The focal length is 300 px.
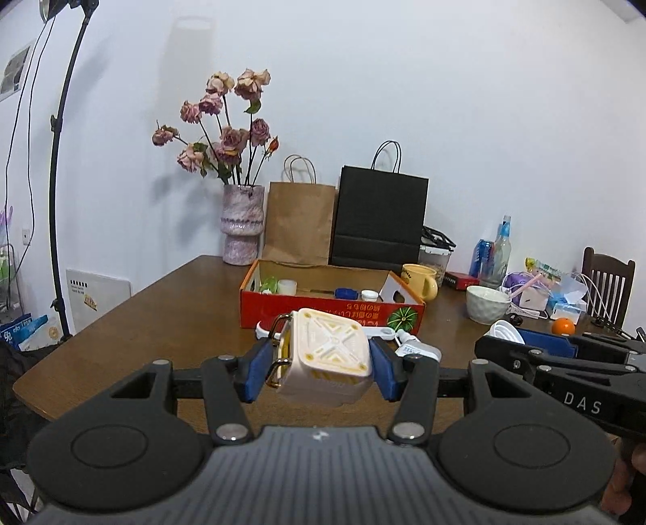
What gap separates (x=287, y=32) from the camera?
2.604 feet

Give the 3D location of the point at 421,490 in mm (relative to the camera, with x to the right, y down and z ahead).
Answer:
(18, 39, 41)

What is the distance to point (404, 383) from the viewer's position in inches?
3.98

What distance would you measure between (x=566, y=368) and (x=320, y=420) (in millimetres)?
275

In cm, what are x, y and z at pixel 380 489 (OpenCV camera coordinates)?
(1.1, 3.9, 4.2)

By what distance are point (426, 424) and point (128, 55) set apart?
1.421 m

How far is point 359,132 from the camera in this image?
885 mm

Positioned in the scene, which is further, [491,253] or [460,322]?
[491,253]

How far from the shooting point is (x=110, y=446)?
4.5 centimetres

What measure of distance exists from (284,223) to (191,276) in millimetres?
324

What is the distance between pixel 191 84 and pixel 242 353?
3.103 ft

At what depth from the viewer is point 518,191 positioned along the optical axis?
0.905 meters

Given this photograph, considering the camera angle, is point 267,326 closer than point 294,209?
Yes

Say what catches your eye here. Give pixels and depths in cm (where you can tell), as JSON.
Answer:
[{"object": "table", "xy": [162, 307], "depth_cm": 54.3}, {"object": "red box", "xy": [303, 304]}, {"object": "cream plastic case", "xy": [329, 358], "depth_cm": 13.2}]

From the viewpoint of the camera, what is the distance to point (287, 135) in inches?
35.25

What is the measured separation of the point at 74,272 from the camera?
1036 mm

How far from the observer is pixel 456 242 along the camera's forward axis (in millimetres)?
968
